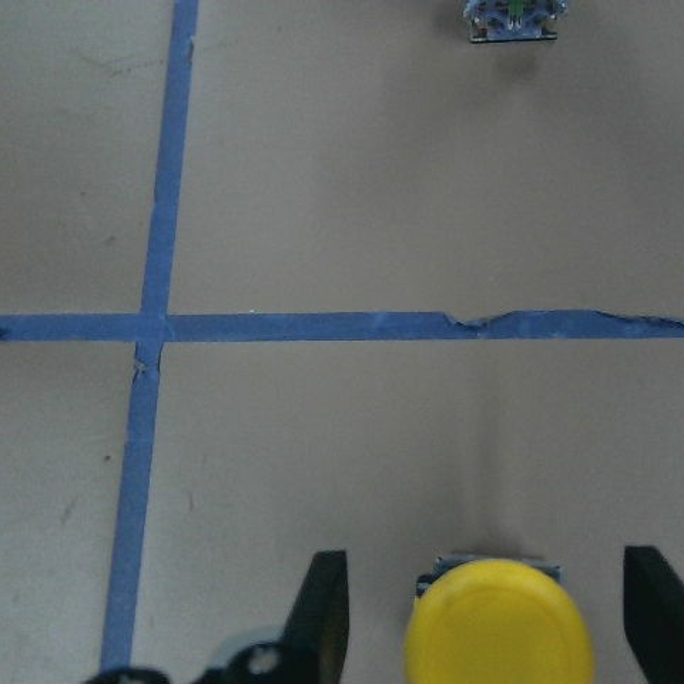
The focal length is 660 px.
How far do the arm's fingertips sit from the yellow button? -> Roughly 30 mm
